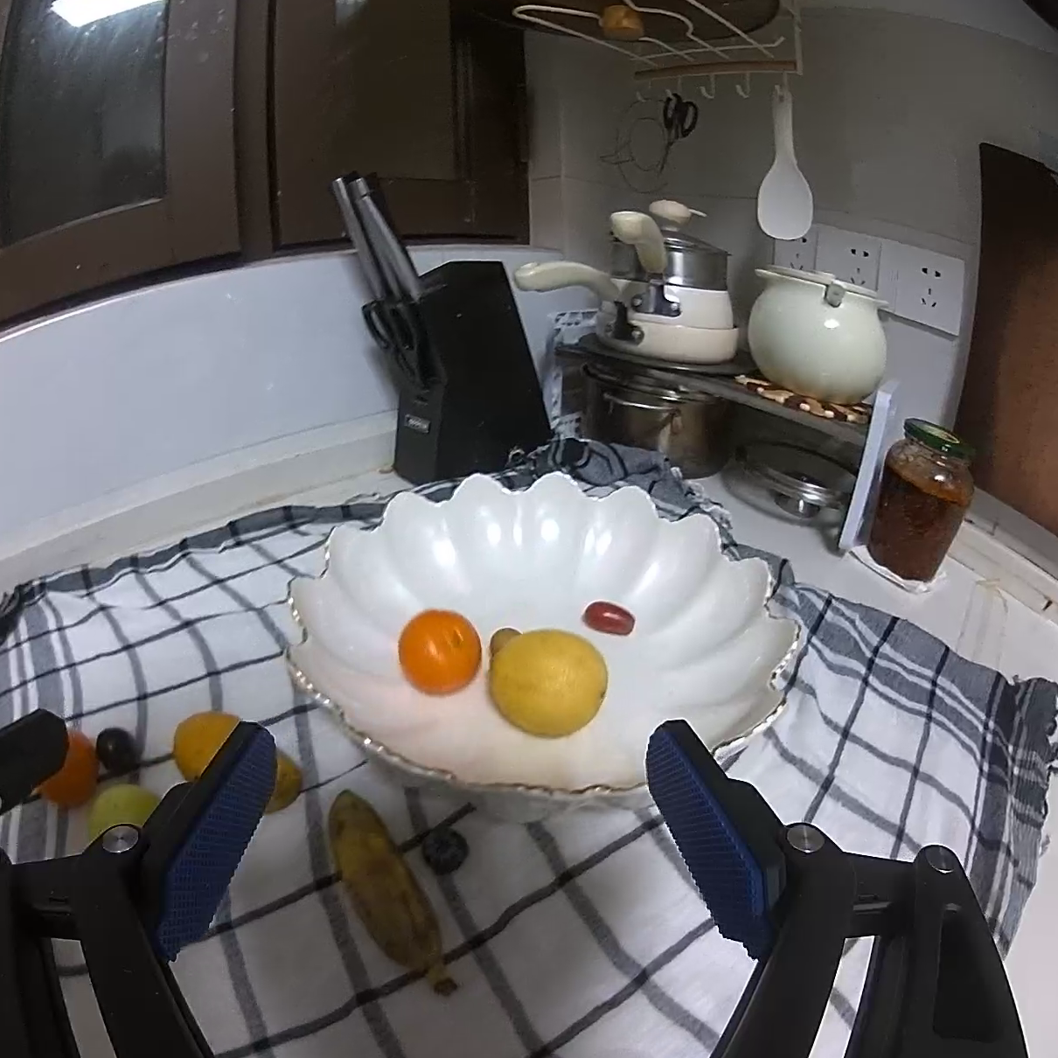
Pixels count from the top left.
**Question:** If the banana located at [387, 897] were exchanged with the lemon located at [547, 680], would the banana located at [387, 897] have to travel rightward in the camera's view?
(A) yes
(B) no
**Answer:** A

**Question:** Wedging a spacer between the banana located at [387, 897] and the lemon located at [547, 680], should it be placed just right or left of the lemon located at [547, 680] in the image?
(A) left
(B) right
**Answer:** A

